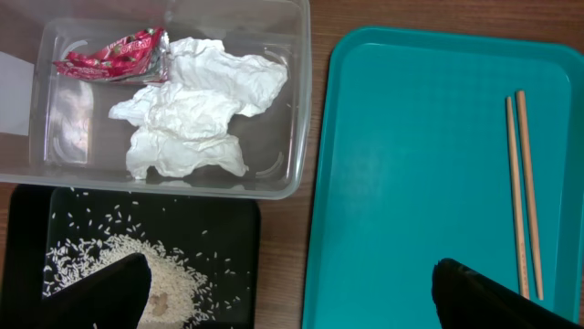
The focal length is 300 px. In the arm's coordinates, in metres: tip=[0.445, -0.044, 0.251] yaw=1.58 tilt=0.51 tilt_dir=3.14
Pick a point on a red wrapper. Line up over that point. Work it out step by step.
Red wrapper: at (129, 62)
Where the gripper would land: (291, 205)
Gap right in the image ≈ -0.177 m
Gap up in the image ≈ 0.155 m
Image right, in the arm's axes = (cos(yaw), sin(yaw)) = (cos(1.58), sin(1.58)) = (-0.009, 1.000)
Image up, in the arm's axes = (-sin(yaw), cos(yaw)) = (-1.000, -0.009)
Move = gap right × image right + gap up × image up = -0.177 × (-0.009, 1.000) + 0.155 × (-1.000, -0.009) = (-0.153, -0.178) m
Target = tip + move = (0.445, -0.044) + (-0.153, -0.178) = (0.292, -0.222) m
Distance to move = √((-0.153)² + (-0.178)²) = 0.235 m
Lined up before the move (within 0.02 m)? 0.235 ≥ 0.02, so no
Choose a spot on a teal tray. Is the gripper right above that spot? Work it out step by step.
Teal tray: at (414, 206)
Where the gripper would land: (291, 205)
Gap right in the image ≈ 0.145 m
Gap up in the image ≈ -0.001 m
Image right, in the arm's axes = (cos(yaw), sin(yaw)) = (cos(1.58), sin(1.58)) = (-0.009, 1.000)
Image up, in the arm's axes = (-sin(yaw), cos(yaw)) = (-1.000, -0.009)
Move = gap right × image right + gap up × image up = 0.145 × (-0.009, 1.000) + (-0.001) × (-1.000, -0.009) = (0.000, 0.145) m
Target = tip + move = (0.445, -0.044) + (0.000, 0.145) = (0.445, 0.101) m
Distance to move = √(0.000² + 0.145²) = 0.145 m
Lined up (within 0.02 m)? 0.145 ≥ 0.02, so no
